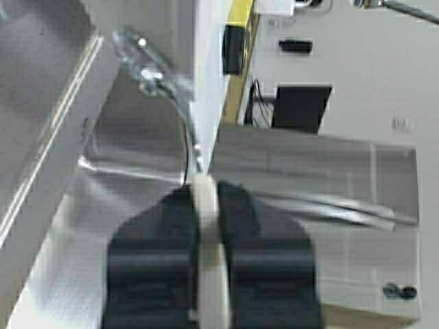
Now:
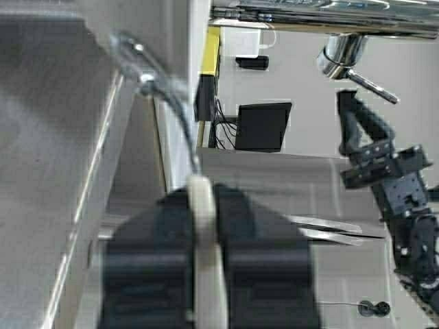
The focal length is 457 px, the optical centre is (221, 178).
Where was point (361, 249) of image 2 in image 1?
[390, 236]
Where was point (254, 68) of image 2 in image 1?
[297, 52]
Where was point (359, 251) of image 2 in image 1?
[388, 237]
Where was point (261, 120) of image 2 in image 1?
[300, 101]
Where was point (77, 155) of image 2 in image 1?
[73, 46]
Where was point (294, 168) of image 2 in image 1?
[329, 149]
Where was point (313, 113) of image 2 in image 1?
[355, 98]
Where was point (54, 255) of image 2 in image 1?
[39, 132]
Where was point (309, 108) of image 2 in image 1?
[351, 93]
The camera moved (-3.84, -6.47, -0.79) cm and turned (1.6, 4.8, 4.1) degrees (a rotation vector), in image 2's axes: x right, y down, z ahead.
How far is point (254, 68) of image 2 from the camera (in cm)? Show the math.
Same point in image 1: (297, 52)
Lens distortion: small
Without the rotation = (297, 52) rotated by (-1.6, -4.8, -4.1) degrees = (249, 63)
Parallax in x = 249 - 254 = -5 px, too small to triangulate
Estimated depth ≈ 389.5 cm
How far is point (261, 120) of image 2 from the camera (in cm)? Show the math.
Same point in image 1: (300, 101)
Lens distortion: small
Without the rotation = (300, 101) rotated by (-1.6, -4.8, -4.1) degrees = (256, 111)
Parallax in y = 111 - 120 = -9 px, too small to triangulate
Estimated depth ≈ 304.4 cm
